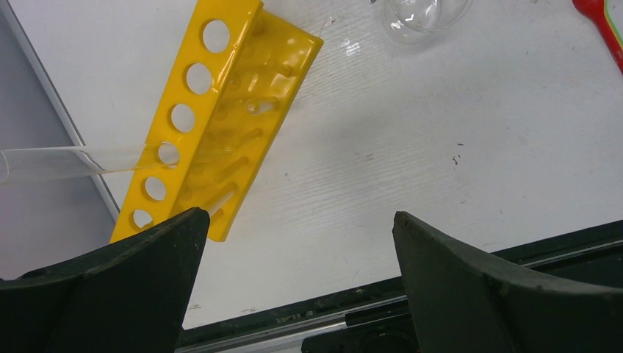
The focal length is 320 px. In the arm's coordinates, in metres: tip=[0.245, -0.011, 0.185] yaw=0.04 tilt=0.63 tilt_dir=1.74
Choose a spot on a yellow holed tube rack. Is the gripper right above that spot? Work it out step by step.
Yellow holed tube rack: pixel (258, 69)
Where the gripper would land: (324, 151)
Error right in the image: about -0.061 m
Error up in the image: about 0.078 m
Image right, in the arm's axes = (cos(yaw), sin(yaw)) = (cos(0.04), sin(0.04)) = (0.999, 0.040)
Image up, in the arm's axes = (-sin(yaw), cos(yaw)) = (-0.040, 0.999)
Move = error right * image right + error up * image up = -0.061 * (0.999, 0.040) + 0.078 * (-0.040, 0.999) = (-0.064, 0.075) m
Goal = tip + move = (0.245, -0.011) + (-0.064, 0.075) = (0.181, 0.064) m
Length of the move = sqrt((-0.064)^2 + 0.075^2) = 0.099 m
Lined up (within 0.02 m)? 0.099 >= 0.02, so no
